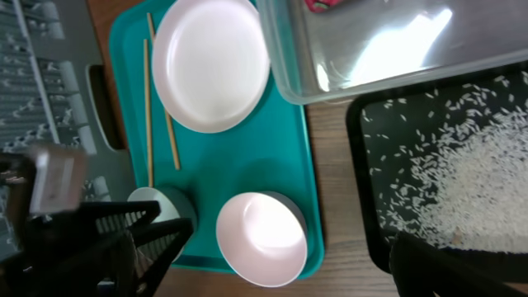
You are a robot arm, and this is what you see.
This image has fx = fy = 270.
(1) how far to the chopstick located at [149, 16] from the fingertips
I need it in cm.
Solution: About 41.6 cm
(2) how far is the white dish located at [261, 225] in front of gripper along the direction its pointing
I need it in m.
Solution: About 0.214 m
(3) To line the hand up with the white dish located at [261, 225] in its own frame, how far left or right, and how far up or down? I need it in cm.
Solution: Left 0.2 cm, down 17.5 cm
